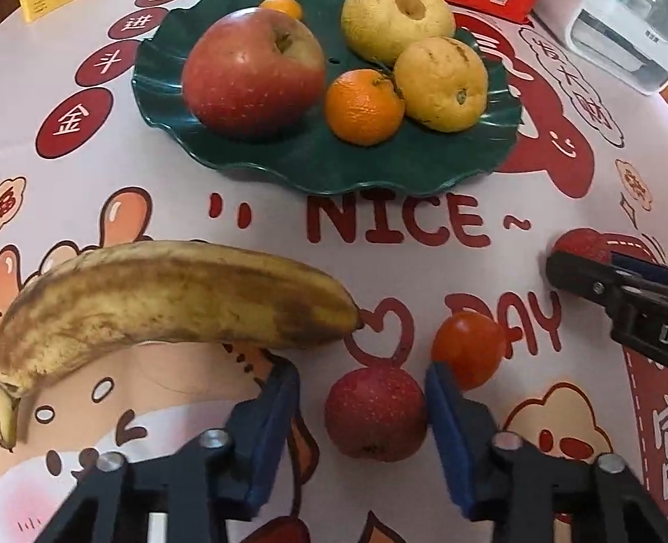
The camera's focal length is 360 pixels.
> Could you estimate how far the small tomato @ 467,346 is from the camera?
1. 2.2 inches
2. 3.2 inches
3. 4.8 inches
3. 4.8 inches
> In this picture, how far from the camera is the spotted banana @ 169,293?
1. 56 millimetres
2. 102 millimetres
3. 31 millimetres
2. 102 millimetres
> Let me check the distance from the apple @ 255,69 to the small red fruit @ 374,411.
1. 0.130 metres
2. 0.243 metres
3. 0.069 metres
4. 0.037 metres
1. 0.130 metres
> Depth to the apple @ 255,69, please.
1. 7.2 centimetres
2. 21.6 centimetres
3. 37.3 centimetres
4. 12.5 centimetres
4. 12.5 centimetres
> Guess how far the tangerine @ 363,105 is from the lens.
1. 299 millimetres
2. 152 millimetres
2. 152 millimetres
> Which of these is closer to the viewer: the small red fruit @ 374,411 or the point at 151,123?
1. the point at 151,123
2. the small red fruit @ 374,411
2. the small red fruit @ 374,411
